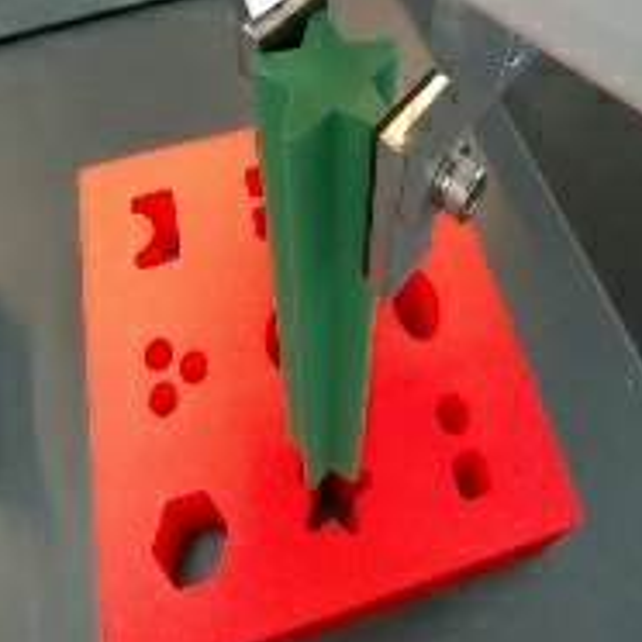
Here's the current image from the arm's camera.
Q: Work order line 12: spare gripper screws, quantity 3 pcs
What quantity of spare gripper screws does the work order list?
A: 3 pcs
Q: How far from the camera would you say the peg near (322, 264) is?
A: 145 mm
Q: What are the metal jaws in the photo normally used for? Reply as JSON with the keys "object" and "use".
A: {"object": "metal jaws", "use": "gripping and holding objects"}
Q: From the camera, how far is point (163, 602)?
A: 242 mm
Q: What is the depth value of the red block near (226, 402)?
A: 280 mm
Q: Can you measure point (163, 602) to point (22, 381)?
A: 162 mm
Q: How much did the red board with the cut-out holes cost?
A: The photo can't show what the red board cost.
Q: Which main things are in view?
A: A green star-shaped peg, a red board with holes, gripper fingers and a grey surface
